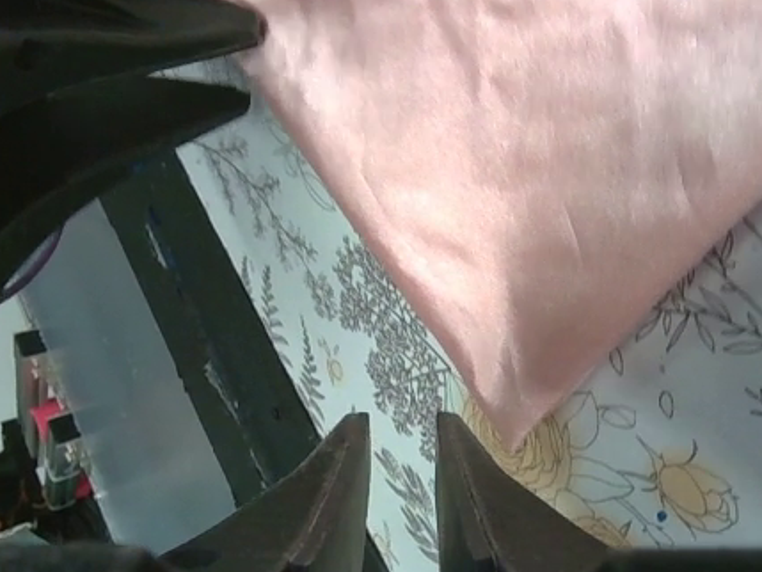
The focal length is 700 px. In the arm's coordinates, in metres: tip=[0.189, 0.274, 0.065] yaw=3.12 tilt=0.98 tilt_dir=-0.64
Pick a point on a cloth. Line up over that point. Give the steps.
Cloth: at (542, 100)
Going straight down, the gripper lands at: (537, 375)
Error right in the image ≈ -0.004 m
Error up in the image ≈ 0.066 m
Image right, in the arm's axes = (cos(yaw), sin(yaw)) = (cos(3.12), sin(3.12)) = (-1.000, 0.022)
Image up, in the arm's axes = (-sin(yaw), cos(yaw)) = (-0.022, -1.000)
Move = error right × image right + error up × image up = -0.004 × (-1.000, 0.022) + 0.066 × (-0.022, -1.000) = (0.003, -0.066) m
Goal = tip + move = (0.189, 0.274) + (0.003, -0.066) = (0.192, 0.208) m
Distance to move = √(0.003² + (-0.066)²) = 0.066 m
Lined up before the move (within 0.02 m)? 0.066 ≥ 0.02, so no
